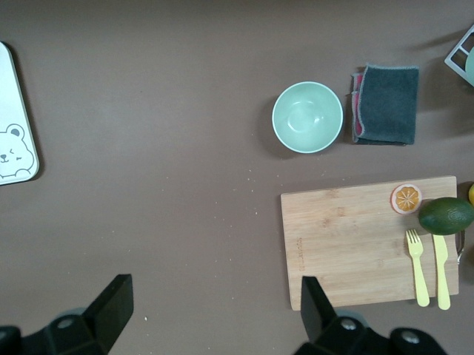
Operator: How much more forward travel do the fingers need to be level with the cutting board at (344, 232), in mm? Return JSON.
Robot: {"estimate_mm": 374}
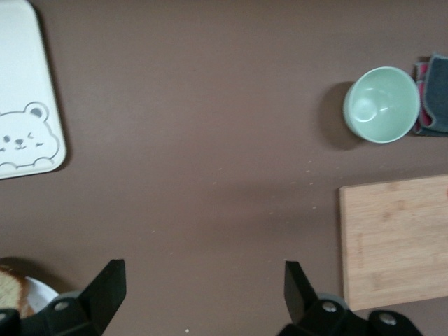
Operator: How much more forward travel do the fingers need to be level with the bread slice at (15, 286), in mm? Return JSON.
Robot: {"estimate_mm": 226}
